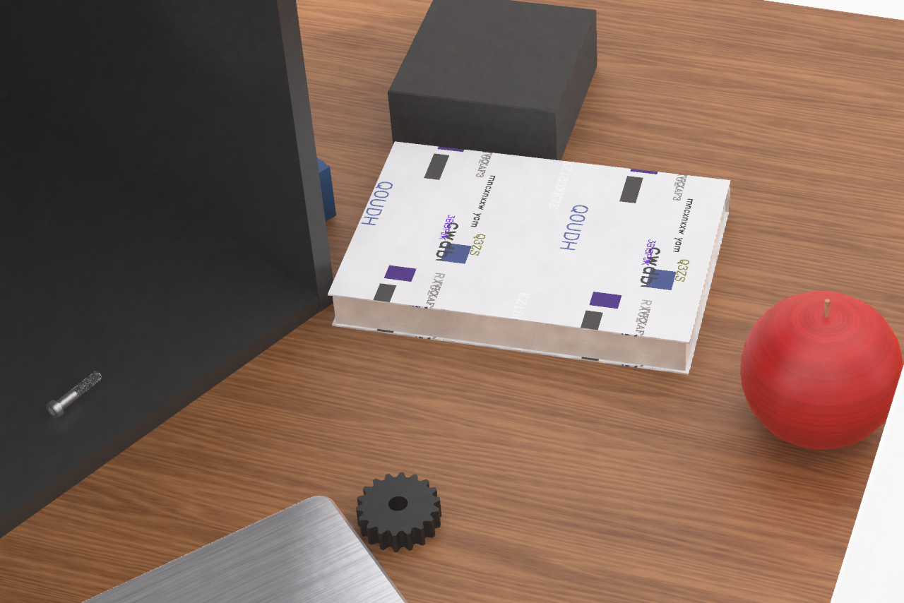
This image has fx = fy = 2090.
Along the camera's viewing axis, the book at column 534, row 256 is 114.3 centimetres out.
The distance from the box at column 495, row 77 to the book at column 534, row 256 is 14.1 centimetres.
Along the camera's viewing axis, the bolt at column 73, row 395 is 109.3 centimetres out.
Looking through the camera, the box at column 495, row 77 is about 123.2 centimetres away.
